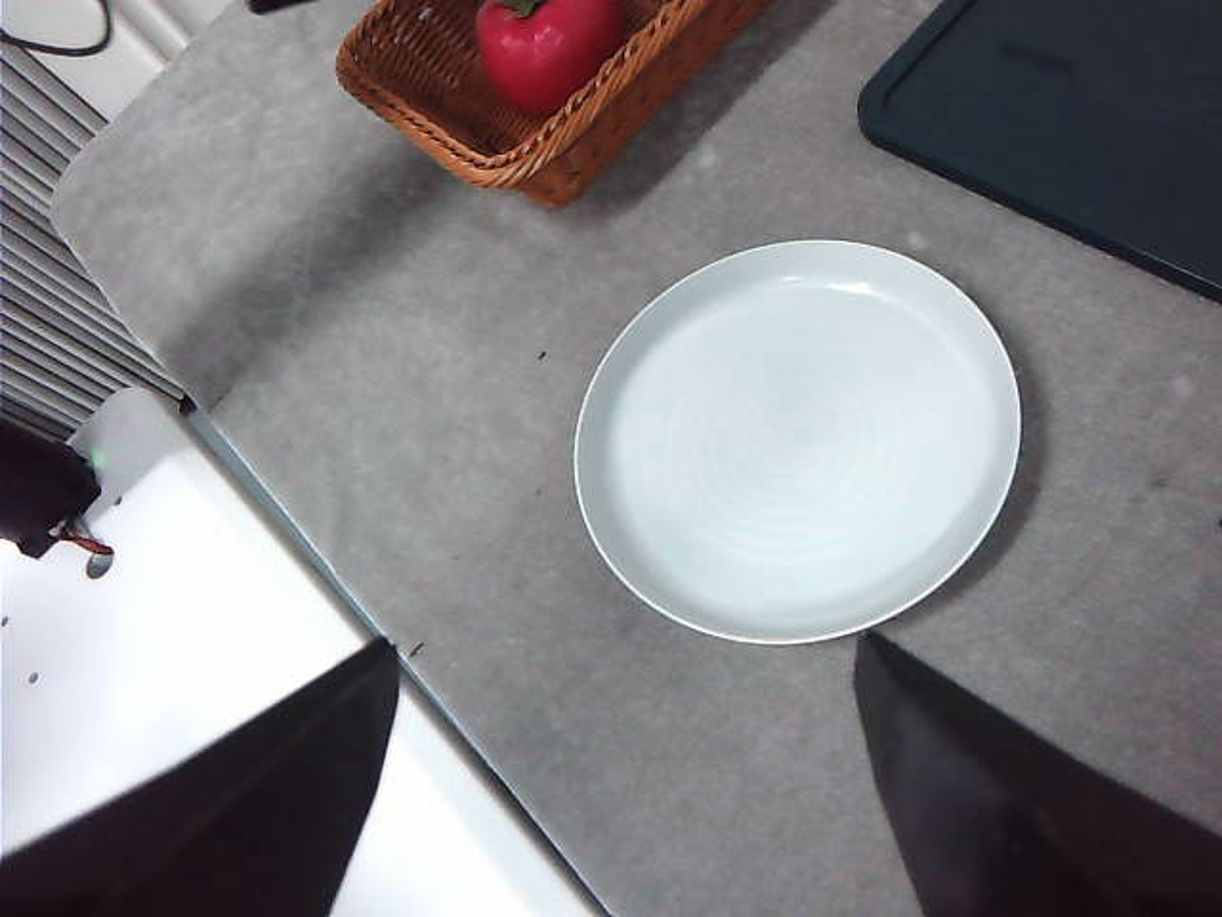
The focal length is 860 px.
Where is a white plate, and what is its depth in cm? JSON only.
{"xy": [795, 453], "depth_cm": 37.0}
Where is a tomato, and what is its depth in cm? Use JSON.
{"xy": [541, 46], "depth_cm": 43.4}
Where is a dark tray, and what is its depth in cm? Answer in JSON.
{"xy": [1072, 109], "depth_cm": 38.7}
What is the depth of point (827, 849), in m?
0.309
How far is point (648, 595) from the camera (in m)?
0.356
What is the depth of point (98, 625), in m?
0.483
